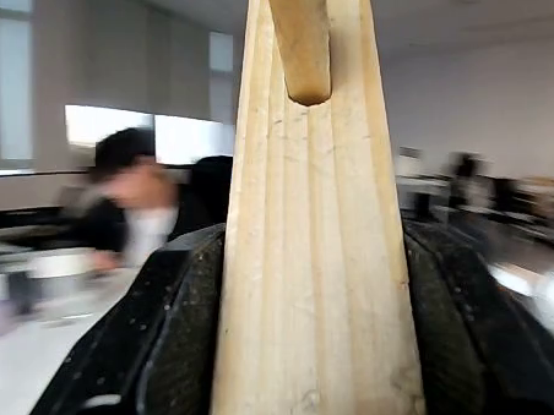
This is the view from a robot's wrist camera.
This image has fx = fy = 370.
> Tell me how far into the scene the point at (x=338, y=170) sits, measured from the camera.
The depth is 3.2 inches.
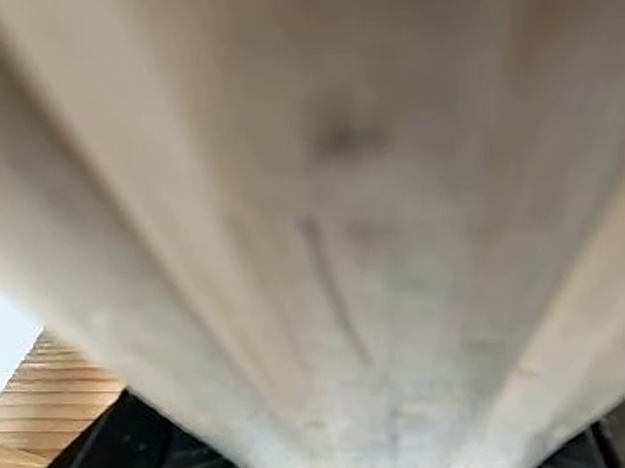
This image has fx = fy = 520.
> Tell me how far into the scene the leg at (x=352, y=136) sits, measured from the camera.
The depth is 1.5 inches.
